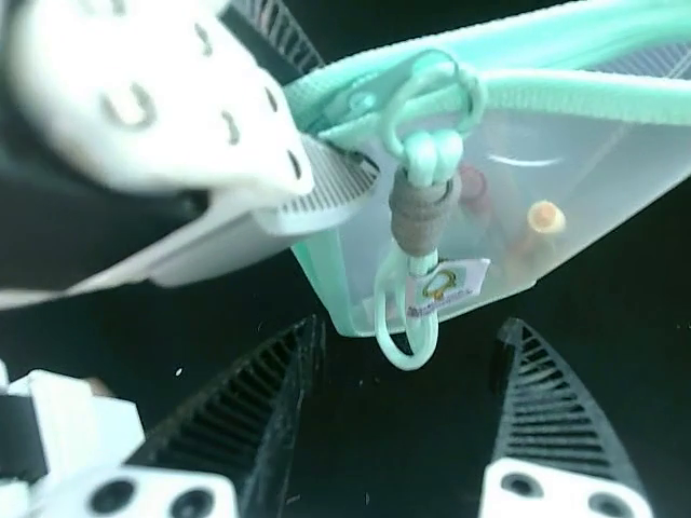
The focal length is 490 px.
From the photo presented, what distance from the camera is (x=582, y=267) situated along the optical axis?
30.8 centimetres

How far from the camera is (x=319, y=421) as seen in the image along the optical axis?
29.5 centimetres

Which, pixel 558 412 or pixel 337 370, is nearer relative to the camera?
pixel 558 412

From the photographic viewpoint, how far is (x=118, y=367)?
33.5cm

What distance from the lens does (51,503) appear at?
0.219 ft

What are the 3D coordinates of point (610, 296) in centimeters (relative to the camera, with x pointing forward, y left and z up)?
(29.8, -15.4, -2.2)

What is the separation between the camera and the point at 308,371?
12.3 centimetres

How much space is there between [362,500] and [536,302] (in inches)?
6.20

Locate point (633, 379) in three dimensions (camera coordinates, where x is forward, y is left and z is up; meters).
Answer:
(0.279, -0.157, -0.069)

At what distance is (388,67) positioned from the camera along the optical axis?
0.326 feet

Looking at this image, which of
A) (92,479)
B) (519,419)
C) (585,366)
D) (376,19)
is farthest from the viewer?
(376,19)

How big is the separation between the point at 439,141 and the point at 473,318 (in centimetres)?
22.0

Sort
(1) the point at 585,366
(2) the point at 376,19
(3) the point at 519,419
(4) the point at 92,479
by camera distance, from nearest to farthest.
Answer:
(4) the point at 92,479
(3) the point at 519,419
(1) the point at 585,366
(2) the point at 376,19

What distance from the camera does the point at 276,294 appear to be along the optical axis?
339 mm

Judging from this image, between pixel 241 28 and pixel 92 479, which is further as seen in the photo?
pixel 241 28

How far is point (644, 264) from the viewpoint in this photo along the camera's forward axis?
0.303 m

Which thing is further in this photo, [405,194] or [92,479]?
[405,194]

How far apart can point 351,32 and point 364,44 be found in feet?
0.057

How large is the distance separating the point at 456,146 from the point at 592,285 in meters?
0.234

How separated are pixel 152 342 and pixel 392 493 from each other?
0.187m

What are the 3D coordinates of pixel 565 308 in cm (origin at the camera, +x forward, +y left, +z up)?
(29.9, -12.7, -3.0)

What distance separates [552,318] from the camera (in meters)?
0.299

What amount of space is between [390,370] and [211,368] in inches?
4.76
